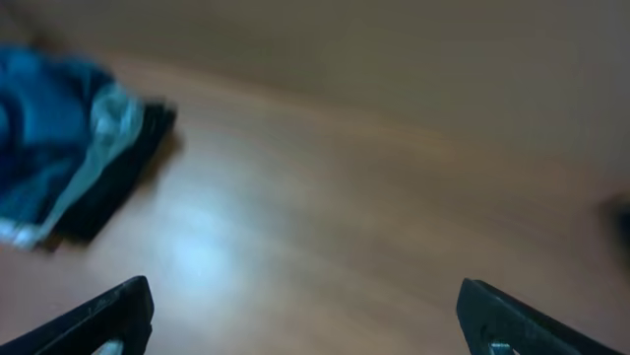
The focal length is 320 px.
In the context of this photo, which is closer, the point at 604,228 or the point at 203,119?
the point at 604,228

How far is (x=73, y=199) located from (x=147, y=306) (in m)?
0.480

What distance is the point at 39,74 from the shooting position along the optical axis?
1.417 feet

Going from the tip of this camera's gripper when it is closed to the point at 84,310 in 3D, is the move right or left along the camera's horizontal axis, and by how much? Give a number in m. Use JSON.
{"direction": "left", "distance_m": 0.050}

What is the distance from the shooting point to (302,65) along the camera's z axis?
475mm

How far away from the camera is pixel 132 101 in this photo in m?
0.487

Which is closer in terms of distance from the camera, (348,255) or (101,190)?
(348,255)

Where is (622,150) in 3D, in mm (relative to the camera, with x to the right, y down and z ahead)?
(368, -31, 375)

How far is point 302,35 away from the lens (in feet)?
1.387

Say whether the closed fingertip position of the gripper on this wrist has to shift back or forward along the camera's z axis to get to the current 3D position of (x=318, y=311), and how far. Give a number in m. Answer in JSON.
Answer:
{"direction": "forward", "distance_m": 0.297}

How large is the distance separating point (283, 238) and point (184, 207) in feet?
0.546

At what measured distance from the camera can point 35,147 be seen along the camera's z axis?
42.9 cm

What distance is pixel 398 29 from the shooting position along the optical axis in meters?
0.357

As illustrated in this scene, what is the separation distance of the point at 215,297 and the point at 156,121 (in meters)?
0.321

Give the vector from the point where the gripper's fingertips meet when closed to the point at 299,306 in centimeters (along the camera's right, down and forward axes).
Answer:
(-1.5, 12.7, 30.3)

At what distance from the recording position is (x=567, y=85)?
1.091 feet

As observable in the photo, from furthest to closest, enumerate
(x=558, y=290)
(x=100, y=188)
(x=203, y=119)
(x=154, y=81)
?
1. (x=154, y=81)
2. (x=203, y=119)
3. (x=100, y=188)
4. (x=558, y=290)

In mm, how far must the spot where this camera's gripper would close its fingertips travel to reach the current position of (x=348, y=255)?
336

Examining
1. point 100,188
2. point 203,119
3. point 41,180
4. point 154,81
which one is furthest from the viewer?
point 154,81

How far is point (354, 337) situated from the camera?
0.373m

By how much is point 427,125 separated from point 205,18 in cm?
36.7

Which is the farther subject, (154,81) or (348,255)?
(154,81)

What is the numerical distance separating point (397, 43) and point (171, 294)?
0.429 meters

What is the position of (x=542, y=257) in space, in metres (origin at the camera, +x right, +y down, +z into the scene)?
(0.283, 0.100, 0.388)

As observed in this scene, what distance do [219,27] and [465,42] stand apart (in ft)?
1.116

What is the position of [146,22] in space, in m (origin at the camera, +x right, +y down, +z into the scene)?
(-0.283, -0.262, 0.540)

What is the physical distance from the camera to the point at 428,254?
0.408 metres
